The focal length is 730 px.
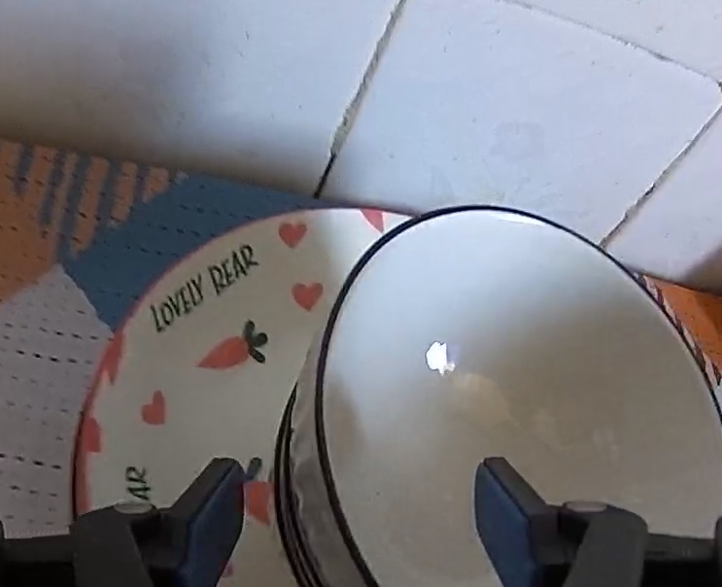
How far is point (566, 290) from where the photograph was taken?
18.2 centimetres

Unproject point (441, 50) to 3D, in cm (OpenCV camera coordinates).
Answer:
(3.0, -9.1, 26.1)

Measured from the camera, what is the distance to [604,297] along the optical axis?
0.596 ft

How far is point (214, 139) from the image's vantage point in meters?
0.29

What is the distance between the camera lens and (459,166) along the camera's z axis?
313 mm

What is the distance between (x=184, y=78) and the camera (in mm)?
266

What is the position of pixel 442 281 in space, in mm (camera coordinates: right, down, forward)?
(20, -3, 174)

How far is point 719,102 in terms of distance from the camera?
28.1 centimetres

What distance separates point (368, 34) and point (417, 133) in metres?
0.06

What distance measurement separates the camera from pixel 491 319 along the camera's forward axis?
182mm

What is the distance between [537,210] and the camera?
34.0 cm

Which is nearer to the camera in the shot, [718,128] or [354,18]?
[354,18]

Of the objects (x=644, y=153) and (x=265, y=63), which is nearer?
(x=265, y=63)

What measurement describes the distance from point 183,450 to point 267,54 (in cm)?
14.5

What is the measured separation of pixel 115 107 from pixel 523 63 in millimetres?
162

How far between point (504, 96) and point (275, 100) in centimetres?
9.1

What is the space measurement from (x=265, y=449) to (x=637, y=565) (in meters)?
0.16

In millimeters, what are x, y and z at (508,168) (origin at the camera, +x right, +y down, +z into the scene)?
(66, -56, 316)

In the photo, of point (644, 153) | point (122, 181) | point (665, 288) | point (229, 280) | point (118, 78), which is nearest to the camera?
point (229, 280)

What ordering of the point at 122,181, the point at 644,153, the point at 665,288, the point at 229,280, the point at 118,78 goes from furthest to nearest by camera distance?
the point at 665,288
the point at 644,153
the point at 122,181
the point at 118,78
the point at 229,280

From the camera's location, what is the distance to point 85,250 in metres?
0.27

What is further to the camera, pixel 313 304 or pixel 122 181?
pixel 122 181

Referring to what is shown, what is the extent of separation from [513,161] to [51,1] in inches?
7.92
